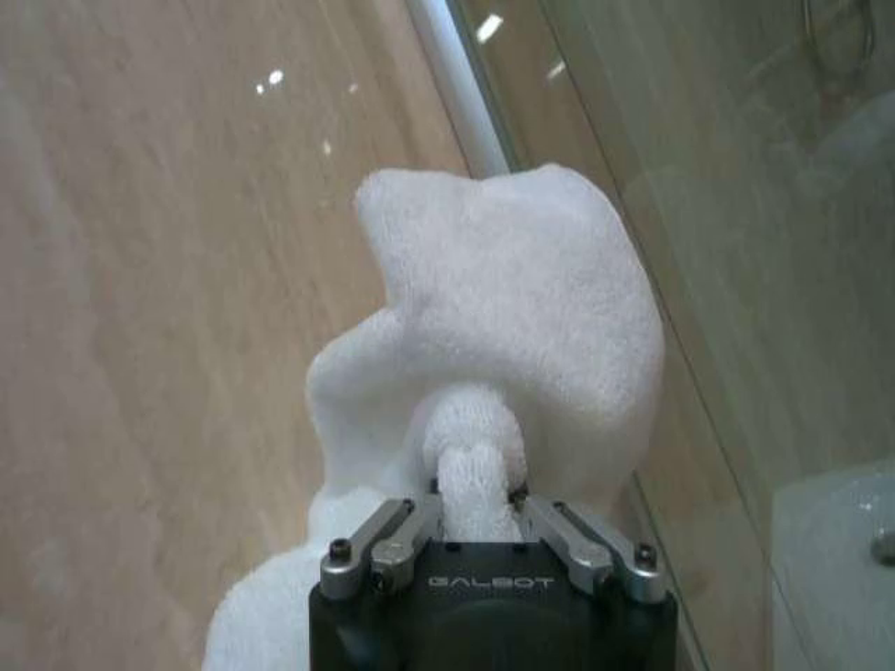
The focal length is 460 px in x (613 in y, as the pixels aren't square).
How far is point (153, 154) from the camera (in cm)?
25.1
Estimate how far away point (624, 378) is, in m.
0.21
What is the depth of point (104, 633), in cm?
18.2
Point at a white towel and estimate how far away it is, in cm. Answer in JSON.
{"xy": [513, 338], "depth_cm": 19.3}
